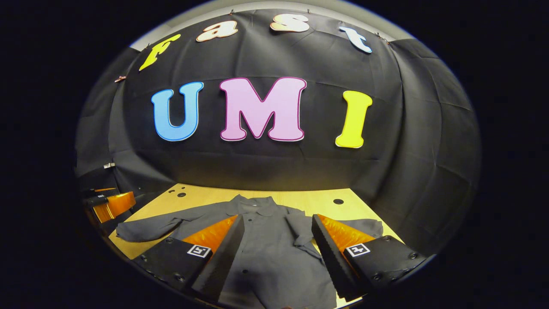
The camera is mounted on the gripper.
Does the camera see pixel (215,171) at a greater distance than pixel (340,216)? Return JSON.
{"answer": true}

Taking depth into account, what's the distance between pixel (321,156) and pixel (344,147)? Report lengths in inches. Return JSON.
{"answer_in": 4.9}

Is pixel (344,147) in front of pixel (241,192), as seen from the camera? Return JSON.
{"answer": true}

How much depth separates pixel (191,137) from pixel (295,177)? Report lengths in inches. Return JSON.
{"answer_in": 4.9}

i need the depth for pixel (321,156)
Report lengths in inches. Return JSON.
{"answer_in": 24.5}

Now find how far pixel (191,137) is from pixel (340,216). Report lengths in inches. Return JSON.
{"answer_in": 30.2}

